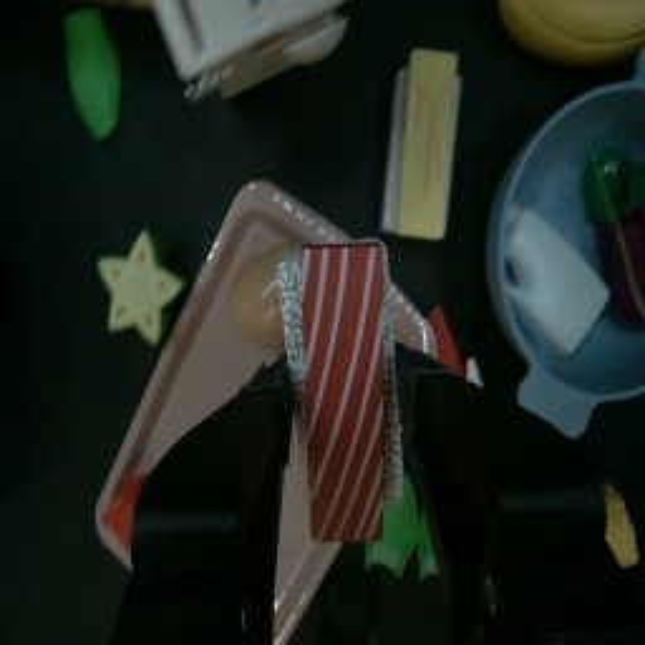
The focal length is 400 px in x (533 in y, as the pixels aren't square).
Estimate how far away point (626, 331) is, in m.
0.231
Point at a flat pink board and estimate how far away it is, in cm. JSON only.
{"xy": [207, 379], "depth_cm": 26.9}
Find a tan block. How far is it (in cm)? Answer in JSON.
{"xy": [427, 139], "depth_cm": 21.9}
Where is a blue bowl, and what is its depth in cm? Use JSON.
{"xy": [585, 253], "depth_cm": 24.1}
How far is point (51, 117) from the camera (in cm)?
26.5
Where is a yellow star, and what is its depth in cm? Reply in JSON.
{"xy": [139, 285], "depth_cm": 23.9}
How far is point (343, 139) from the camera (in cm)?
25.3
